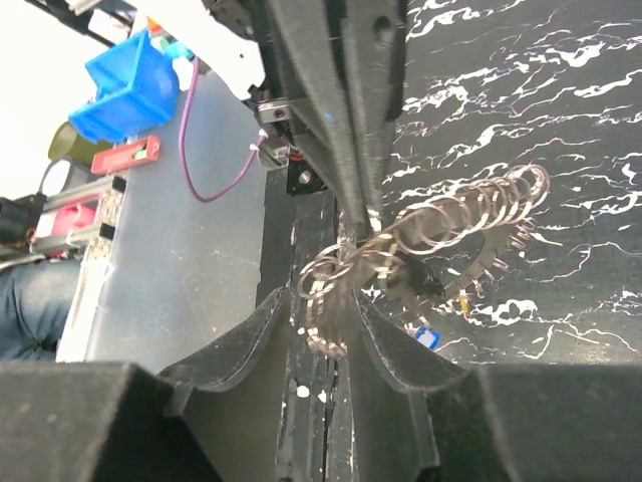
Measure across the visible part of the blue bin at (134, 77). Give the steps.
True span ≈ 25.0 cm
Opposite edges: (71, 122), (172, 67)
Apparent span = √((172 - 71)² + (122 - 67)²) = 115 px
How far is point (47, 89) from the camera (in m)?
2.147
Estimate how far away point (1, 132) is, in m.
1.967
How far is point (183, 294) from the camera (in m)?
0.649
